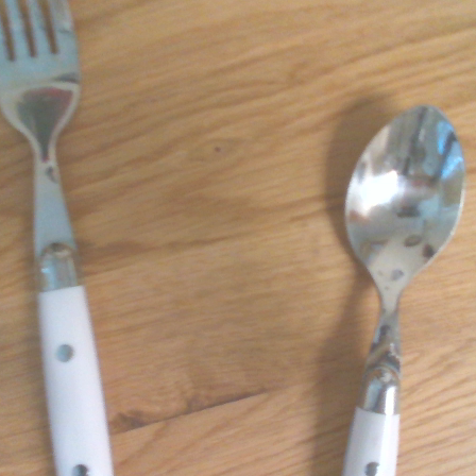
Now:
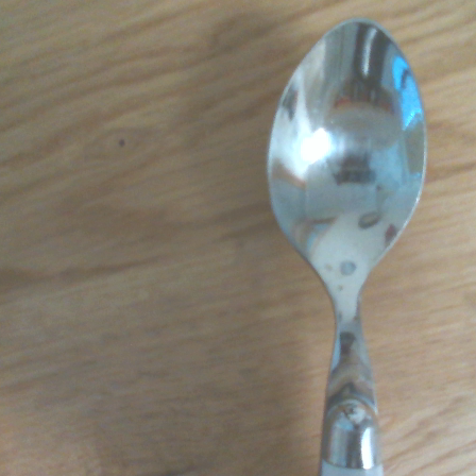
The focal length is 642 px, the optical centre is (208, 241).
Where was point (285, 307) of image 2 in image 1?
[338, 273]
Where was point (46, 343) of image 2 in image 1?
[154, 299]
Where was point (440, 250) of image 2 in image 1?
[458, 229]
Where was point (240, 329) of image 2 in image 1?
[304, 290]
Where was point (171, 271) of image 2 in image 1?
[251, 244]
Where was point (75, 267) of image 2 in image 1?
[177, 241]
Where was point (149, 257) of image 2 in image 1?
[234, 234]
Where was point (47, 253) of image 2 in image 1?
[155, 230]
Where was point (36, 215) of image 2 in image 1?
[148, 200]
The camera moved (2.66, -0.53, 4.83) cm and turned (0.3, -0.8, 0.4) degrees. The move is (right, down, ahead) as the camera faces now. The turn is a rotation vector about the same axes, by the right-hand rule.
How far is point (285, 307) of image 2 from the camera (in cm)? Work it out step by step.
In image 1: (338, 273)
Lens distortion: small
With the camera's turn undone = (338, 273) rotated by (-0.3, 0.8, -0.4) degrees = (348, 276)
Disparity in x = 348 - 285 = 63 px
Pixels from centre = 348 - 208 = 140 px
Depth = (focal length * move right - pixels from centre * move ahead) / disparity = (642 * 2.66 - 140 * 4.83) / 63 = (1707.72 - 676.2) / 63 = 1031.52 / 63 = 16.4 cm
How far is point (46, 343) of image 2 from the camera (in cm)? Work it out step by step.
In image 1: (154, 299)
Lens distortion: small
With the camera's turn undone = (154, 299) rotated by (-0.3, 0.8, -0.4) degrees = (163, 303)
Disparity in x = 163 - 46 = 117 px
Pixels from centre = 163 - 208 = -45 px
Depth = (focal length * move right - pixels from centre * move ahead) / disparity = (642 * 2.66 - (-45) * 4.83) / 117 = (1707.72 - (-217.35)) / 117 = 1925.07 / 117 = 16.5 cm
